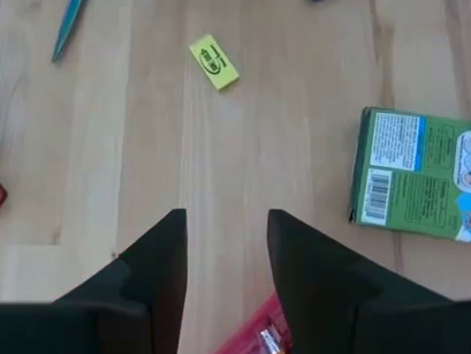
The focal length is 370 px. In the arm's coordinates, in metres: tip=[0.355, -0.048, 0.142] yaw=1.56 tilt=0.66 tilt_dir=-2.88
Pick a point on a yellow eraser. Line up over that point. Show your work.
Yellow eraser: at (214, 62)
Where the gripper would land: (257, 252)
Error right in the picture ~ -0.024 m
Error up in the picture ~ 0.138 m
Picture right, in the arm's axes = (cos(yaw), sin(yaw)) = (cos(1.56), sin(1.56)) = (0.011, 1.000)
Picture up, in the arm's axes = (-sin(yaw), cos(yaw)) = (-1.000, 0.011)
Move = error right * picture right + error up * picture up = -0.024 * (0.011, 1.000) + 0.138 * (-1.000, 0.011) = (-0.138, -0.022) m
Goal = tip + move = (0.355, -0.048) + (-0.138, -0.022) = (0.217, -0.070) m
Distance to move = sqrt((-0.138)**2 + (-0.022)**2) = 0.140 m
Lined up before moving (within 0.02 m)? 0.140 >= 0.02, so no
